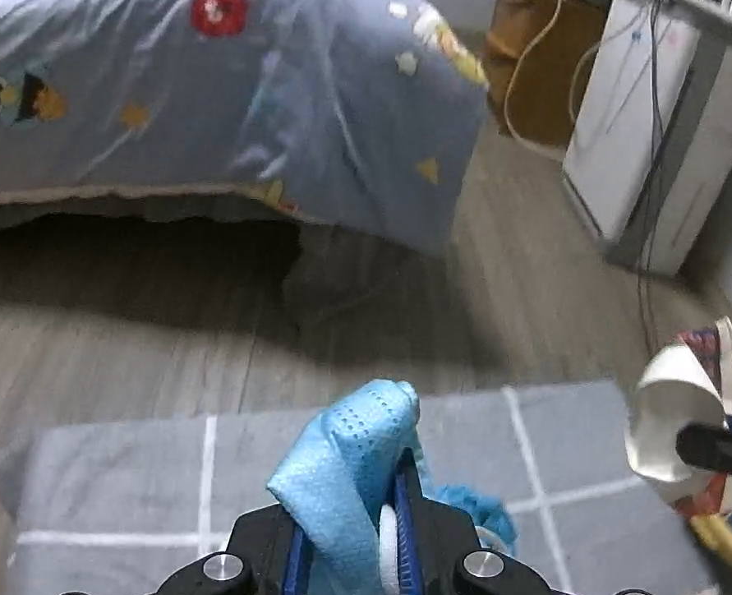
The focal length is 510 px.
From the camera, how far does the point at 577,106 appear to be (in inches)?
53.67

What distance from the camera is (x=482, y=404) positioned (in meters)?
0.410

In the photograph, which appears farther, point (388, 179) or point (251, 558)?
point (388, 179)

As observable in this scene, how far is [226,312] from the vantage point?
77.6 centimetres

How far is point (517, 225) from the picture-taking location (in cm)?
110.4

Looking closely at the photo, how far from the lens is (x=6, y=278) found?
30.41 inches

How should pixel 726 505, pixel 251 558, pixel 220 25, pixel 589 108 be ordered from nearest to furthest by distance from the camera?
pixel 251 558, pixel 726 505, pixel 220 25, pixel 589 108

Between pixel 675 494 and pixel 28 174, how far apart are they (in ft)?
2.764

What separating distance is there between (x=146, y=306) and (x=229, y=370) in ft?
0.651

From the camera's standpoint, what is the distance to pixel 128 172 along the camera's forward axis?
63.6 centimetres

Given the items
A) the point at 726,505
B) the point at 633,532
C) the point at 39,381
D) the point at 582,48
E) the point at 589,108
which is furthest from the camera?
the point at 582,48

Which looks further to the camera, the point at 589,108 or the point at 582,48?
the point at 582,48

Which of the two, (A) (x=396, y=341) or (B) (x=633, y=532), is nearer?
(B) (x=633, y=532)

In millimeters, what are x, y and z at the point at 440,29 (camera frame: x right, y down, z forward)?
(95, -344, 579)

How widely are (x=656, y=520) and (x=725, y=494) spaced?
0.193 metres

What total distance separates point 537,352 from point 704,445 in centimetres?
65.7

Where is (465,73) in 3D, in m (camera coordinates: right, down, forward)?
(0.123, -0.280, 0.580)

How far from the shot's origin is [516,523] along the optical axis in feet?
1.083

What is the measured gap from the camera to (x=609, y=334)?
0.868 meters

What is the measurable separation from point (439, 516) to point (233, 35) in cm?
61.8

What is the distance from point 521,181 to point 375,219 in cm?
78.3

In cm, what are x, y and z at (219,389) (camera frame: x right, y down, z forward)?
(-20.0, 12.3, 66.5)

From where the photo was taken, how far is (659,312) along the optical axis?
0.945m
